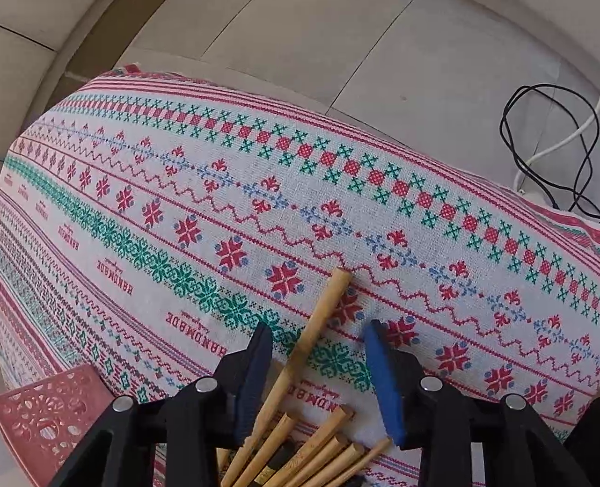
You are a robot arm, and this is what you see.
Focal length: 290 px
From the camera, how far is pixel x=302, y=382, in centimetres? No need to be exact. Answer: Roughly 13cm.
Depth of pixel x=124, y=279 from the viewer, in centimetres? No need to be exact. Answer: About 15cm.
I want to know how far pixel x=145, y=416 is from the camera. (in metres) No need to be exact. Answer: Close to 0.07m.
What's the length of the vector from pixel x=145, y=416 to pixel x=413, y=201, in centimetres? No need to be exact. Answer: ~13cm
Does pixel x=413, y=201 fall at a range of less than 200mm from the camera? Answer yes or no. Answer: yes
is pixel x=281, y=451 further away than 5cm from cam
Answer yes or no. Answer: yes
